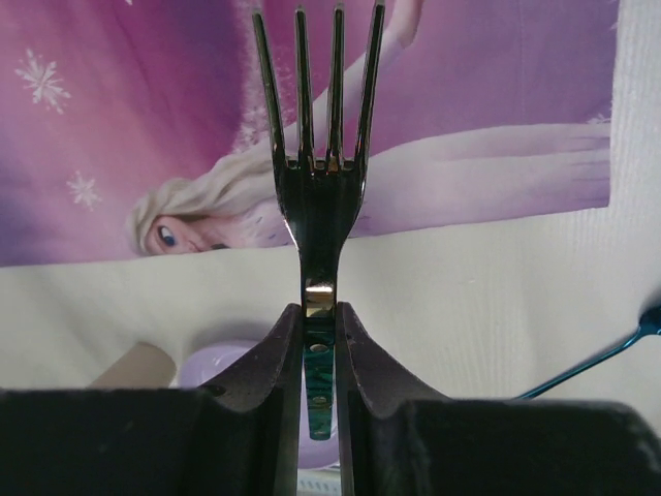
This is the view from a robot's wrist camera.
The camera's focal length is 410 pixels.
<question>What is the depth value of the spot at pixel (79, 344)?</question>
<answer>50.3 cm.</answer>
<question>What is the depth value of the spot at pixel (156, 321)?</question>
<answer>43.6 cm.</answer>
<question>What is the depth value of the fork located at (318, 196)?</question>
<answer>11.2 cm.</answer>
<question>What is the depth value of the spot at pixel (605, 259)?</question>
<answer>26.9 cm.</answer>
<question>What is the depth value of the spot at pixel (620, 314)?</question>
<answer>28.8 cm.</answer>
<question>What is the depth value of the spot at pixel (69, 393)?</question>
<answer>3.4 cm.</answer>
<question>What distance separates the spot at pixel (406, 310) from the camera?</question>
<answer>33.7 cm.</answer>
<question>Please compute the straight-line distance between the fork located at (318, 196) and the spot at pixel (156, 321).</question>
<answer>38.4 cm.</answer>
